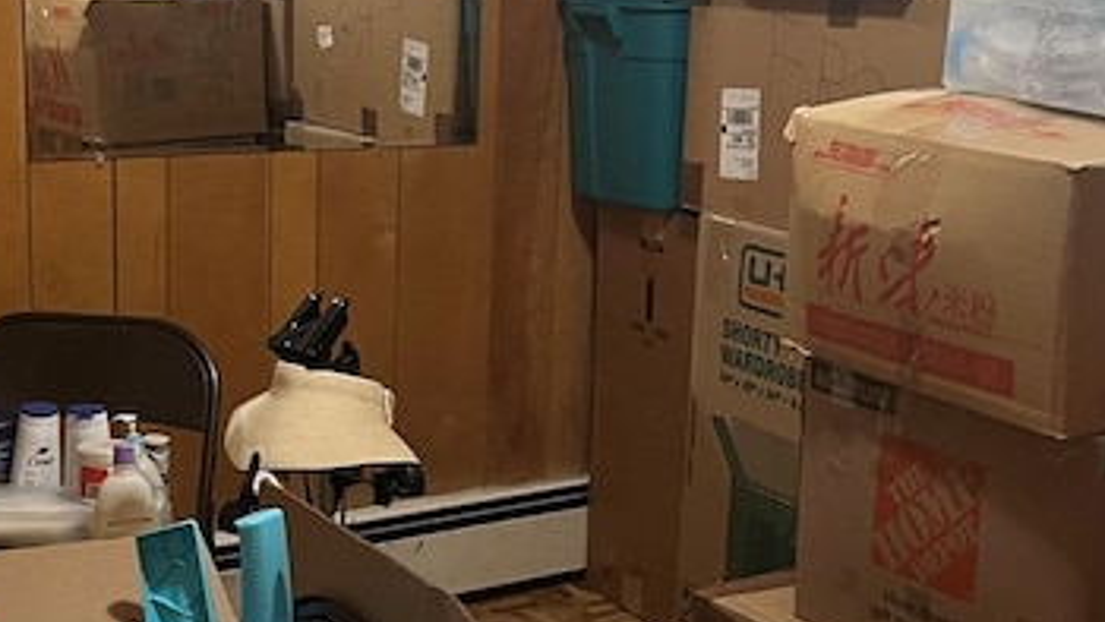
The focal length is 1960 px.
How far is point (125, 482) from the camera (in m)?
2.637
